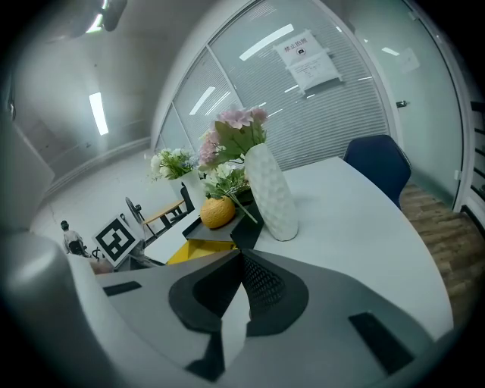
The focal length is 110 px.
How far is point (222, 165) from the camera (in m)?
0.416
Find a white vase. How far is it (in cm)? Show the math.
Location: (268, 183)
Opposite edges: (254, 199), (287, 187)
Span in pixels = sqrt((287 - 254)**2 + (199 - 187)**2) = 35 px
Real span ~ 6.5 cm
Depth = focal length * real span / span in pixels = 110 * 6.5 / 35 = 20.4 cm
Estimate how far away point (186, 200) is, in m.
1.892
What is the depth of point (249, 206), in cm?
28.6
